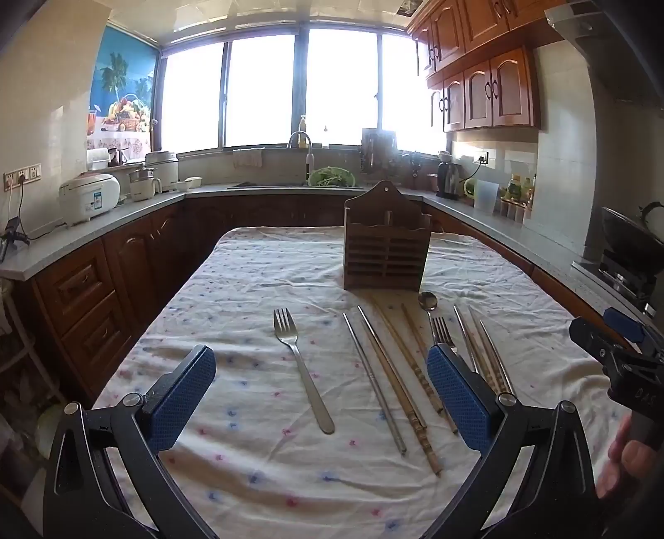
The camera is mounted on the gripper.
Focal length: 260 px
Based on this photo, what's the distance between pixel column 495, row 296 and pixel column 301, row 326 in inches? Tell me briefly. 15.1 inches
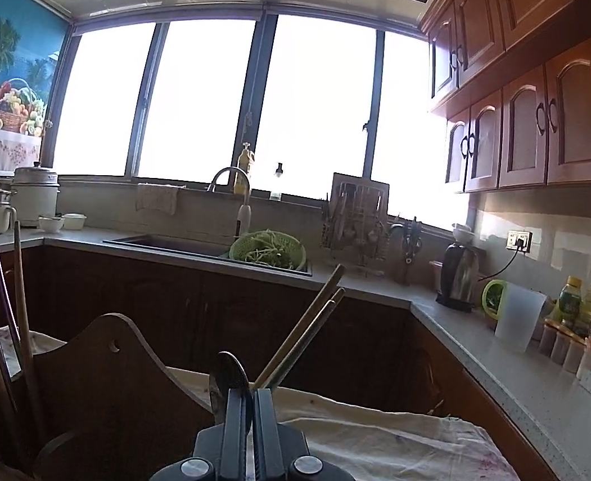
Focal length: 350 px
Based on this photo, what's the distance between pixel column 350, row 70 and pixel column 5, row 477 in inches? Tell me briefly. 83.2 inches
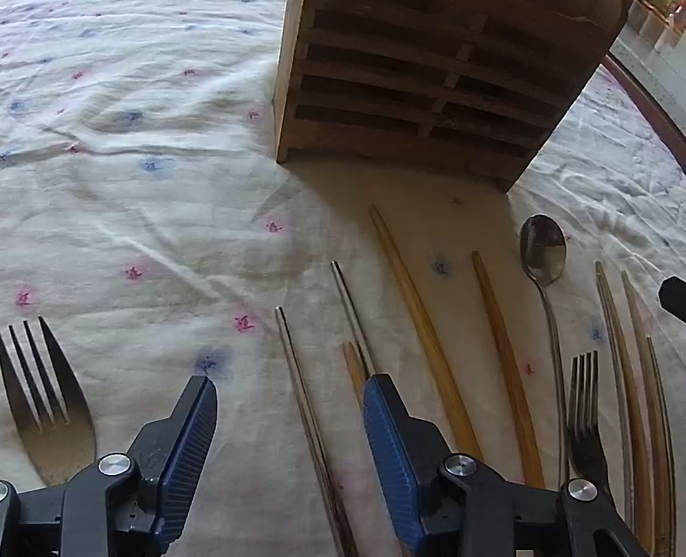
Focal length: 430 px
Based on this photo, what's the distance between pixel column 219, row 400 and pixel column 193, row 452 in inches? Tell me briefly. 1.7 inches
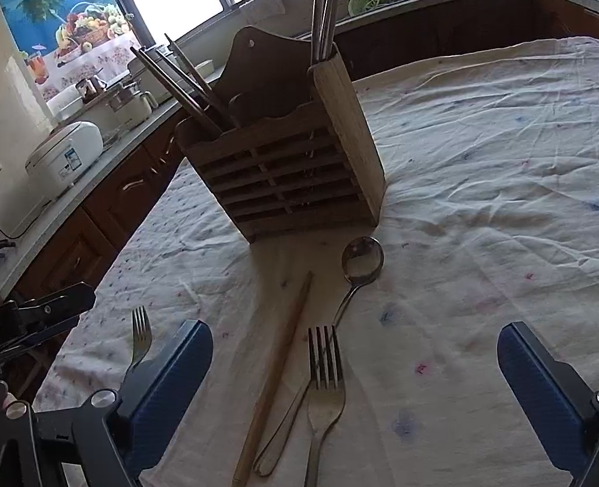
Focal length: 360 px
Based on this photo, what's the distance between pixel column 449, row 90 and pixel column 173, row 391 in inches? Tell me briefly. 18.3 inches
